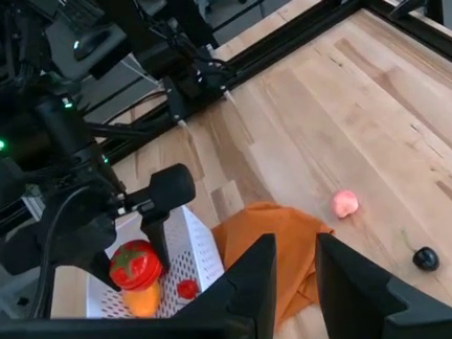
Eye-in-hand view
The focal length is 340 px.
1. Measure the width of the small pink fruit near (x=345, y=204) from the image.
Somewhere near 0.032 m.
